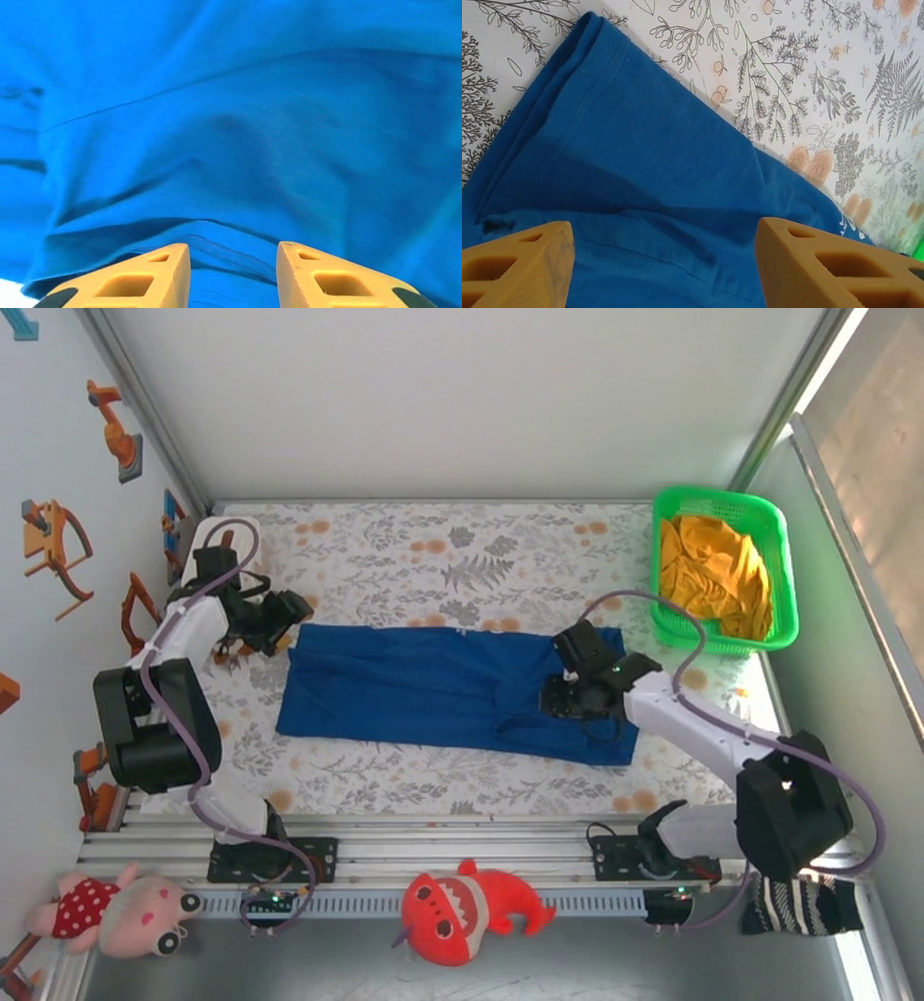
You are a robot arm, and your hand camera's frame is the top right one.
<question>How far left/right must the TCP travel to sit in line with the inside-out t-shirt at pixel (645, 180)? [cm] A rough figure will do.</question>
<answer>Left: 1 cm.</answer>
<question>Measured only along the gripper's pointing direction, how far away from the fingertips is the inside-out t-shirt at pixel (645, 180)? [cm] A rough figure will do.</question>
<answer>Approximately 8 cm.</answer>
